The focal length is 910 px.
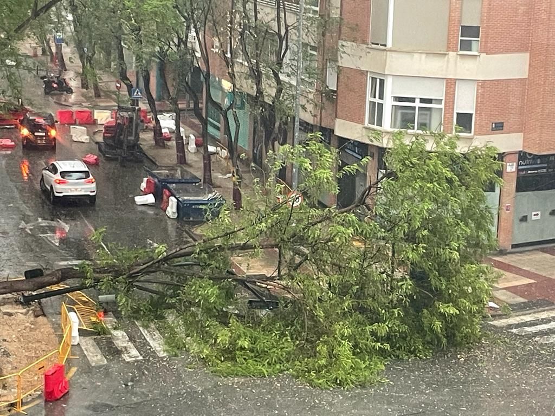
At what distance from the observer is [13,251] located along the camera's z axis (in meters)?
26.2

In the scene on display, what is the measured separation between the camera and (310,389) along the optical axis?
1733cm

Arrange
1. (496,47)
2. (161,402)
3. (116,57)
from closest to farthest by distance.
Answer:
(161,402), (496,47), (116,57)

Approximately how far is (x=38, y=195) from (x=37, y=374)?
49.5 feet

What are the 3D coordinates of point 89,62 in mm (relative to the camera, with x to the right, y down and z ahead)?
(-6660, -5165, 32062)

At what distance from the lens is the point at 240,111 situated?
131ft

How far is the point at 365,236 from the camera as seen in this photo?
18375mm

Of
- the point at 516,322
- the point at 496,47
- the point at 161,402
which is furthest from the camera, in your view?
the point at 496,47

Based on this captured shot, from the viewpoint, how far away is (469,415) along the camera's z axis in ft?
54.1

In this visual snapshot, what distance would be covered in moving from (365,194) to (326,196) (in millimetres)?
12954

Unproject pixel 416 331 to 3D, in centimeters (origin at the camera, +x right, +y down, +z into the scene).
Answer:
(296, 263, 1933)

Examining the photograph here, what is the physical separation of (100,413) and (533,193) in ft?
57.6

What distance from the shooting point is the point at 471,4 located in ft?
86.8

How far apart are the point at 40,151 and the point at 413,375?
996 inches

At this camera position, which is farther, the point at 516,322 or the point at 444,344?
the point at 516,322

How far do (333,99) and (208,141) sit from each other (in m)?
14.2

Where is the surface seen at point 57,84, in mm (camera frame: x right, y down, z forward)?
(-12968, -7307, 53500)

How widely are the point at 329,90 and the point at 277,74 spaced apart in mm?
2311

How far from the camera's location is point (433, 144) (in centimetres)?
2006

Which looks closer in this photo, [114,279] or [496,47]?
[114,279]

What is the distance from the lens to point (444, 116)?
27.4 meters

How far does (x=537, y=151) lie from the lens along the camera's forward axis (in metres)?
27.6
